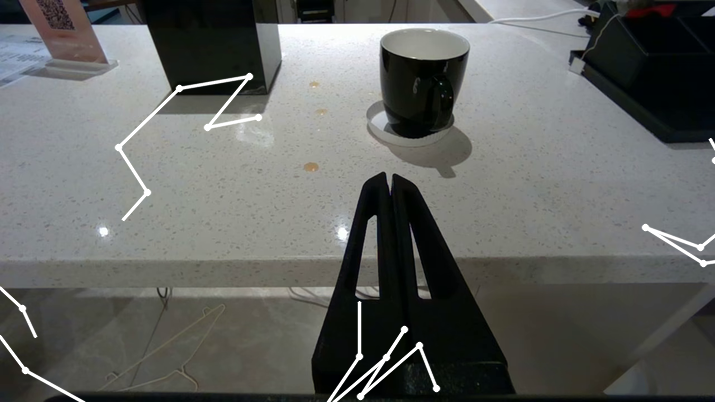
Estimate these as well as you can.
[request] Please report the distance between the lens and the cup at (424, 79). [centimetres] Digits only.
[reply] 35
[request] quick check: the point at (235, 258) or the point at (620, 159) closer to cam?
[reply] point at (235, 258)
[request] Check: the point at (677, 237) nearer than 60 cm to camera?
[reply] Yes
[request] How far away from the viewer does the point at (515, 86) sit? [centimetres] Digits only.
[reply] 51
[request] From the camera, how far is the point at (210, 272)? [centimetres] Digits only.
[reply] 30
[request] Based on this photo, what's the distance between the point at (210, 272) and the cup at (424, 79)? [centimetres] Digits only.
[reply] 26
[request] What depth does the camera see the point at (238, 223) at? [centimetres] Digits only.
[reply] 32
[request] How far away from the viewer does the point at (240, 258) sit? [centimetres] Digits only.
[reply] 29
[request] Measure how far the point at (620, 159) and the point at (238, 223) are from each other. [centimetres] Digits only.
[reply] 40
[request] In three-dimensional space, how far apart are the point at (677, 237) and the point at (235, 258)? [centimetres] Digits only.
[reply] 37
